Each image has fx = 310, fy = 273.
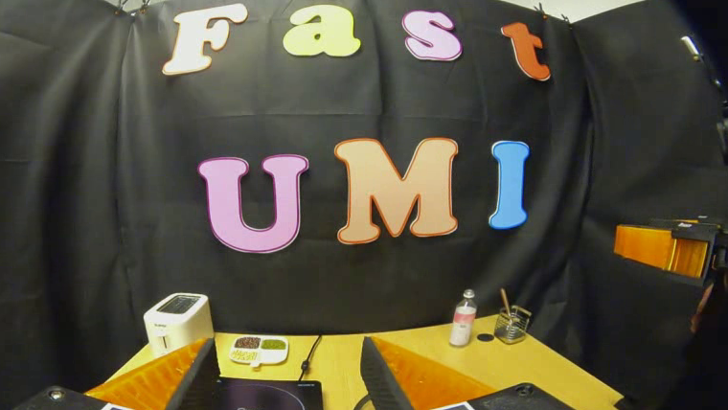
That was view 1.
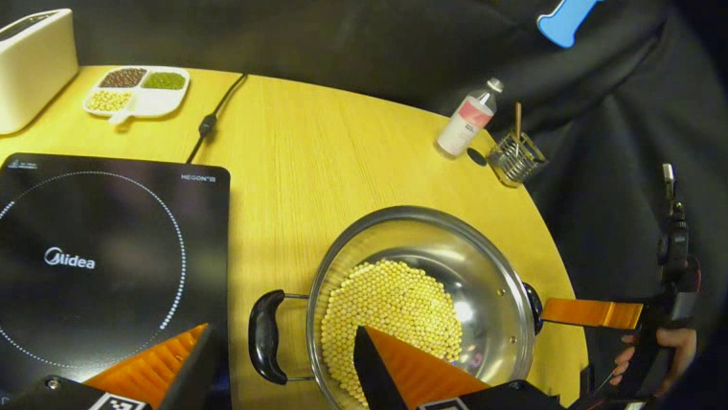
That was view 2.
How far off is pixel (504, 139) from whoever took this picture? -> 61.2 cm.
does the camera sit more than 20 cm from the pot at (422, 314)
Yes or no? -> Yes.
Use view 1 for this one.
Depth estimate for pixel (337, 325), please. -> 83.9 cm.
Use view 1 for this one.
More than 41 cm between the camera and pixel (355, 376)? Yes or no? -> Yes.
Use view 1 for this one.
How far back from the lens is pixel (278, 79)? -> 77.7 cm.
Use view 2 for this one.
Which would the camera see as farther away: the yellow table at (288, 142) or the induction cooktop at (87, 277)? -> The yellow table.
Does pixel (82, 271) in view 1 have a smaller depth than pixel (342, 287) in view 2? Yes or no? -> No.
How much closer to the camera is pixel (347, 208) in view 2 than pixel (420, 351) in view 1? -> 37.8 cm.
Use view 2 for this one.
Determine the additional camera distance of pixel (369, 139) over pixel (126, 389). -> 43.7 cm.
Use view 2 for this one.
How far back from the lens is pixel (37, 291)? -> 11.5 cm.
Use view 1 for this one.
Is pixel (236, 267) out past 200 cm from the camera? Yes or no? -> No.
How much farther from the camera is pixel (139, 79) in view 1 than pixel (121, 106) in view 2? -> 38.5 cm.
